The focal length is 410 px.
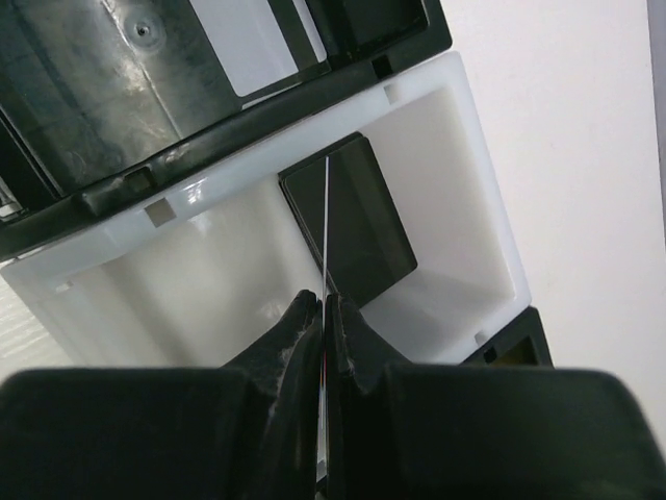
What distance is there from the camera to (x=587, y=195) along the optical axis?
1.072ft

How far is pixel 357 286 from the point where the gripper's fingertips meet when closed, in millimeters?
89

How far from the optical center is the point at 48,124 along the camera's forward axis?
0.547 feet

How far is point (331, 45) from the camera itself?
0.682 ft

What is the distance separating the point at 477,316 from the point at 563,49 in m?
0.225

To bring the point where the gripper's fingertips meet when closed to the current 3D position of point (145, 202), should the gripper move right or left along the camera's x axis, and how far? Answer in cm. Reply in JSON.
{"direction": "left", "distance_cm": 5.2}

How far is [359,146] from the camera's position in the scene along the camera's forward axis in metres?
0.223

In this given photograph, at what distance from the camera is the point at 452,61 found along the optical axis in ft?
0.511

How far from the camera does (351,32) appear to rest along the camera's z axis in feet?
0.649

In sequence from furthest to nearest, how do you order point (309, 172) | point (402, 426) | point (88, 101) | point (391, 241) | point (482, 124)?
1. point (482, 124)
2. point (391, 241)
3. point (309, 172)
4. point (88, 101)
5. point (402, 426)

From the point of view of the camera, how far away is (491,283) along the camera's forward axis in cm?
19.6

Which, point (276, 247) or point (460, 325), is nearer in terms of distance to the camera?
point (460, 325)

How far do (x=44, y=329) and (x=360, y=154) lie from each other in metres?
0.174

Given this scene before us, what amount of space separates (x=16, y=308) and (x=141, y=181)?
0.357ft

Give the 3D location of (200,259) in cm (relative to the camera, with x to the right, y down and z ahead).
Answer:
(-6.4, 0.6, 20.2)

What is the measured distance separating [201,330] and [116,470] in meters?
0.188

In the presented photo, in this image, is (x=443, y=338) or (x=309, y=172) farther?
(x=309, y=172)

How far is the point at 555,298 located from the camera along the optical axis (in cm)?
32.8

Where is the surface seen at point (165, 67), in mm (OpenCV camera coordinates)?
(-74, -81, 183)

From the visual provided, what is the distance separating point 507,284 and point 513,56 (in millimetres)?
172

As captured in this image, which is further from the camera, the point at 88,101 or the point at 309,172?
the point at 309,172

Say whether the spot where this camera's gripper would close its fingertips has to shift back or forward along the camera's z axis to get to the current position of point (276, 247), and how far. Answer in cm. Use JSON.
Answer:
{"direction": "forward", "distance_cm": 6.8}

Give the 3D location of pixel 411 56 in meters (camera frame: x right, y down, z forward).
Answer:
(0.030, -0.070, 0.149)

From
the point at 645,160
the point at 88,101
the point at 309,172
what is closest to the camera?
the point at 88,101

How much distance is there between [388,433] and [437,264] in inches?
8.03

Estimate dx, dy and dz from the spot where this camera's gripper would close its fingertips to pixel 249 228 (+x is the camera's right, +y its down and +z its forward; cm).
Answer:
(-3.9, -2.8, 6.1)

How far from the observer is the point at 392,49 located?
0.477 feet
